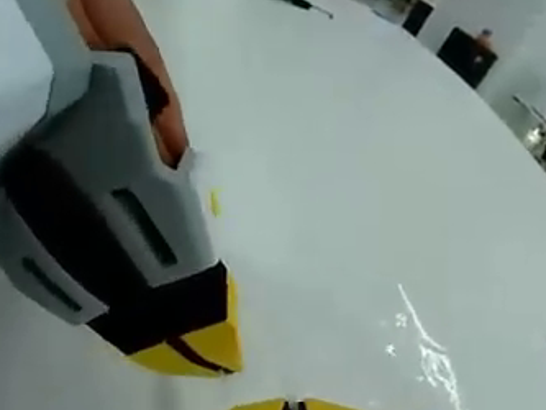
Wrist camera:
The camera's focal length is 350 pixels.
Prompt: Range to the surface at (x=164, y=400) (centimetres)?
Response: It's about 17.1 cm away.

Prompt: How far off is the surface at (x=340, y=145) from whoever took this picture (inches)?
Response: 16.5 in.

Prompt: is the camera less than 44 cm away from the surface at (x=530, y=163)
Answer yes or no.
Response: No

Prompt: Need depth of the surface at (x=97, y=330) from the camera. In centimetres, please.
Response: It's about 10.4 cm away.

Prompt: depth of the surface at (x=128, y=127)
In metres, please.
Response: Somewhere near 0.065 m.

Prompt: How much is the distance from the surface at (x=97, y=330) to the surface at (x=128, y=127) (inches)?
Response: About 3.1 in apart.

